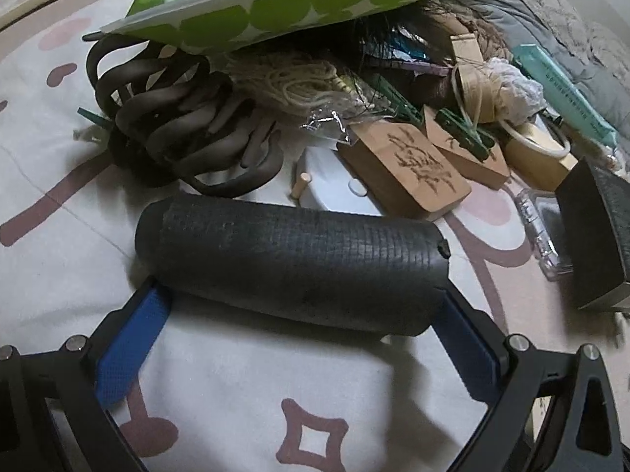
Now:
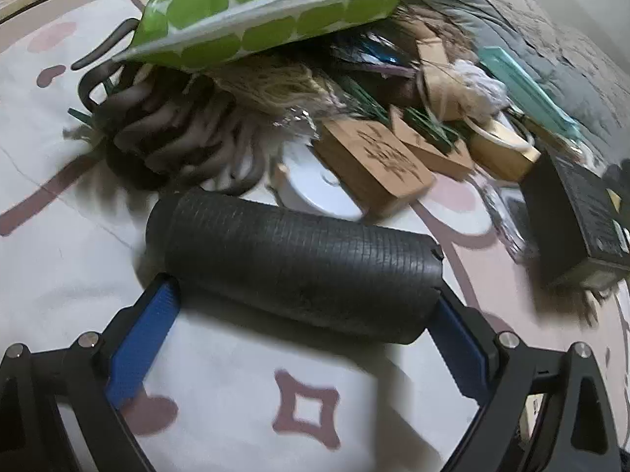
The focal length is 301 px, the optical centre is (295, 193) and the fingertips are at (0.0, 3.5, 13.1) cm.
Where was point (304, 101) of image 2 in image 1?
[331, 100]
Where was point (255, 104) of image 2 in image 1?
[276, 104]
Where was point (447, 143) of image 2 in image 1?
[482, 148]
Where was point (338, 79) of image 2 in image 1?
[367, 78]
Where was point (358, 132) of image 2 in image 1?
[389, 136]
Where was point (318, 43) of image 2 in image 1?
[344, 38]
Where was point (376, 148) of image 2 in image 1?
[408, 155]
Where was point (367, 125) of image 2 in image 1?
[399, 128]
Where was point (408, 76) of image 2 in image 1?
[442, 75]
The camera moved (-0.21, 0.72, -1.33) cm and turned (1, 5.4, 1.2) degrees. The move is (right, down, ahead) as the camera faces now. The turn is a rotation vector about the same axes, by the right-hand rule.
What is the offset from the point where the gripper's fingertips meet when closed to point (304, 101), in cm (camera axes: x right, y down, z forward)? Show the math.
Same point in image 1: (331, 100)
Lens distortion: small
Without the rotation = (331, 100) rotated by (-1, -5.4, -1.2) degrees = (300, 106)
Disparity in y = 106 - 101 = 5 px, too small to triangulate
Estimated depth ~ 16.5 cm
Right of the camera ~ 0.5 cm
Down from the camera ~ -5.2 cm
Offset = (right, down, depth) - fingertips = (0.5, -5.2, 16.5) - (0.0, 3.5, 13.1) = (0.5, -8.7, 3.4) cm
Between the fingers? no
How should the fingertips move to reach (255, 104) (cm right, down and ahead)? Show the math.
Same point in image 1: (276, 104)
Lens distortion: small
Without the rotation = (276, 104) rotated by (-1, -5.4, -1.2) degrees = (246, 109)
Disparity in x = 246 - 255 = -9 px, too small to triangulate
Estimated depth ~ 15.1 cm
Right of the camera ~ -2.1 cm
Down from the camera ~ -4.6 cm
Offset = (right, down, depth) - fingertips = (-2.1, -4.6, 15.1) - (0.0, 3.5, 13.1) = (-2.1, -8.1, 2.0) cm
Between the fingers? no
